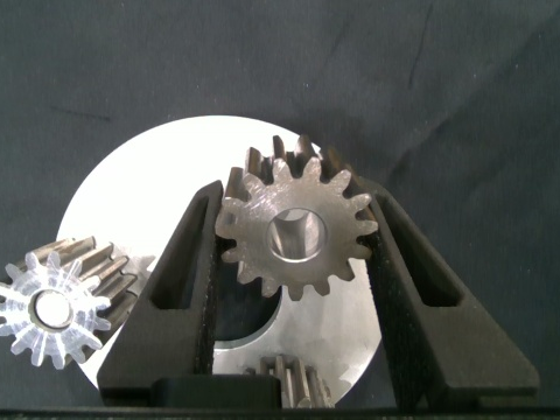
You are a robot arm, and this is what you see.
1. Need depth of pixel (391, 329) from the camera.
9.2 cm
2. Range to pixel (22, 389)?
16.3 cm
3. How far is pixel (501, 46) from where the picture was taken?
15.0 cm
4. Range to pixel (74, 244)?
13.6 cm
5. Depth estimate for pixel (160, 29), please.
14.3 cm
